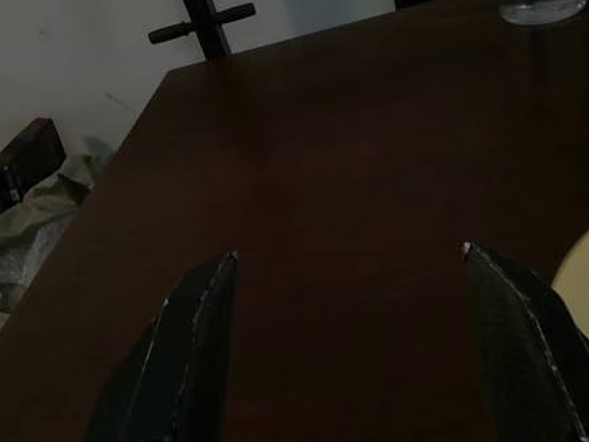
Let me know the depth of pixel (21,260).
About 97.9 centimeters from the camera.
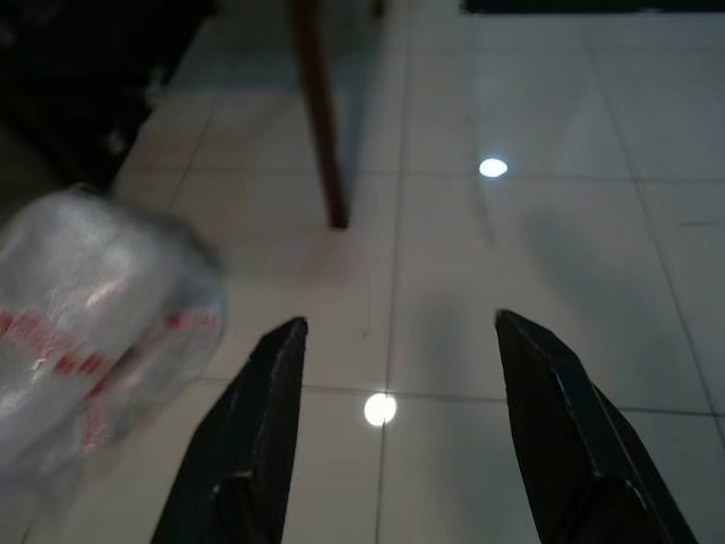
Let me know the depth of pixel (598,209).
About 95.1 centimeters from the camera.
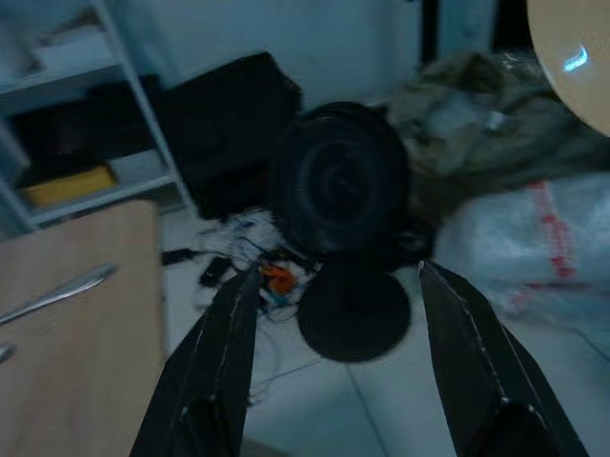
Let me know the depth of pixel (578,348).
About 91.9 centimeters from the camera.
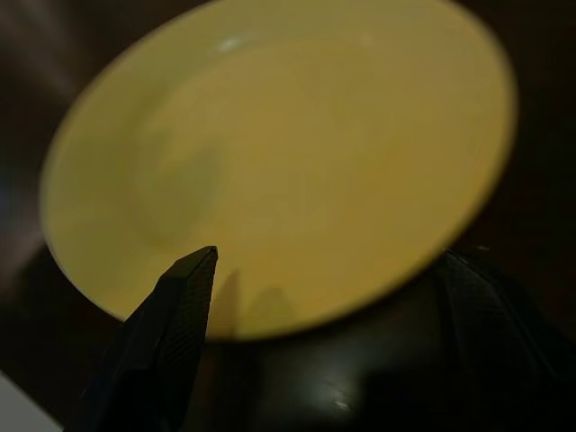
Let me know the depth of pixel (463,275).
About 9.0 centimeters from the camera.
